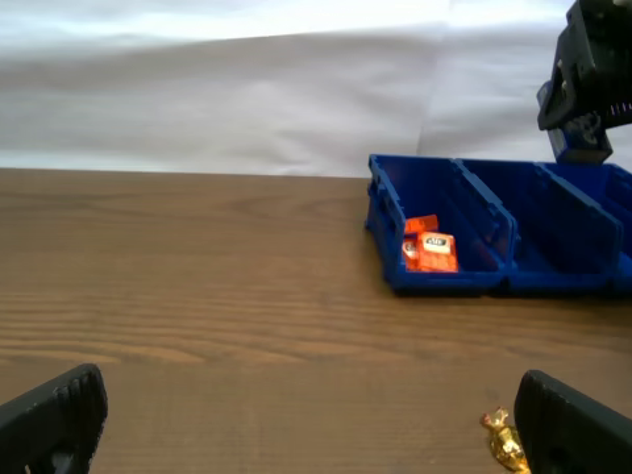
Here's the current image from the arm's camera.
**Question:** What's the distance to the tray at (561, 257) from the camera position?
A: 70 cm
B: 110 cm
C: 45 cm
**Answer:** C

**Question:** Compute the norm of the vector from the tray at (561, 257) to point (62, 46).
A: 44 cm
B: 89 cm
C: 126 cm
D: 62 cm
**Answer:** D

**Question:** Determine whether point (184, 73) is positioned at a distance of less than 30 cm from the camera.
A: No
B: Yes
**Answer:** A

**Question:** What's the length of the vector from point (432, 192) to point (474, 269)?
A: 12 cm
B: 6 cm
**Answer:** A

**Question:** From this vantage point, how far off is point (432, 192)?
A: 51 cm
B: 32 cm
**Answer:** A

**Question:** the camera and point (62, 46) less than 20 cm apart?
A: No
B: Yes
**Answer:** A

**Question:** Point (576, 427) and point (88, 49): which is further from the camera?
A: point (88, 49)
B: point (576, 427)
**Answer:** A

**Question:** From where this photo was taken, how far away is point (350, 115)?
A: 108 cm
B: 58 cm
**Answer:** B

